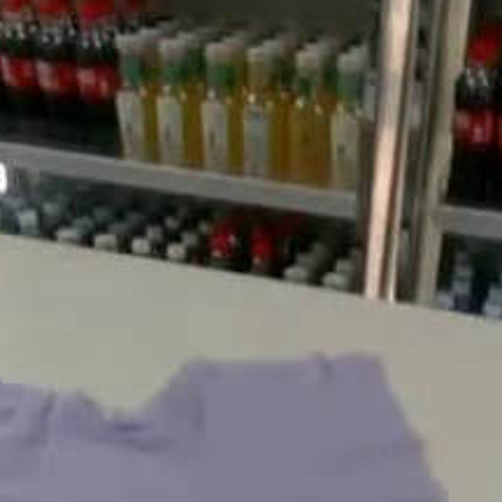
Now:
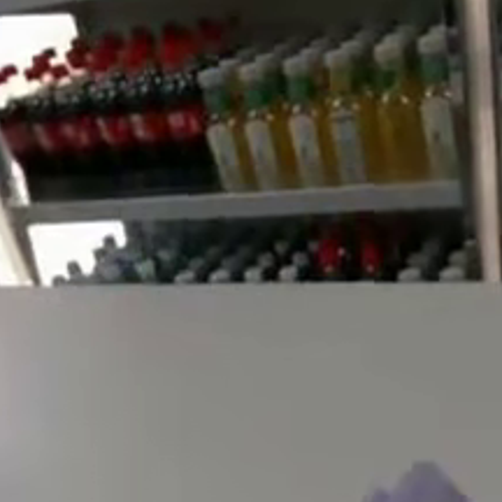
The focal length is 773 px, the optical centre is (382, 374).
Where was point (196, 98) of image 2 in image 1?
[110, 61]
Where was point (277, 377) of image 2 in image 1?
[170, 353]
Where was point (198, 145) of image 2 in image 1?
[105, 107]
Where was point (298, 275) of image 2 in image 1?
[186, 255]
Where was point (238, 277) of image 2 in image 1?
[125, 246]
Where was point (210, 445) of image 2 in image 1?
[101, 405]
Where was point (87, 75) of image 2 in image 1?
out of view
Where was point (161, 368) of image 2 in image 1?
[55, 326]
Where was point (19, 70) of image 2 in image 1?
out of view
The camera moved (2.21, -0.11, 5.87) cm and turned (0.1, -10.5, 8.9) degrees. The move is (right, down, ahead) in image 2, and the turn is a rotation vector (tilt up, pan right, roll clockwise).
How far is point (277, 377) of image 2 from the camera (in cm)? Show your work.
Same point in image 1: (170, 353)
Lens distortion: small
With the camera's turn undone = (170, 353) rotated by (-0.1, 10.5, -8.9) degrees = (315, 376)
Shift in x = 315 − 277 = 38 px
Pixels from centre = 315 − 382 = -67 px
Depth = (focal length × move right − pixels from centre × move ahead) ÷ shift = (773 × 2.21 − (-67) × 5.87) ÷ 38 = (1708.33 − (-393.29)) ÷ 38 = 2101.62 ÷ 38 = 55.3 cm
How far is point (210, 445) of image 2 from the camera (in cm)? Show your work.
Same point in image 1: (101, 405)
Lens distortion: small
With the camera's turn undone = (101, 405) rotated by (-0.1, 10.5, -8.9) degrees = (260, 435)
Shift in x = 260 − 210 = 50 px
Pixels from centre = 260 − 382 = -122 px
Depth = (focal length × move right − pixels from centre × move ahead) ÷ shift = (773 × 2.21 − (-122) × 5.87) ÷ 50 = (1708.33 − (-716.14)) ÷ 50 = 2424.47 ÷ 50 = 48.5 cm
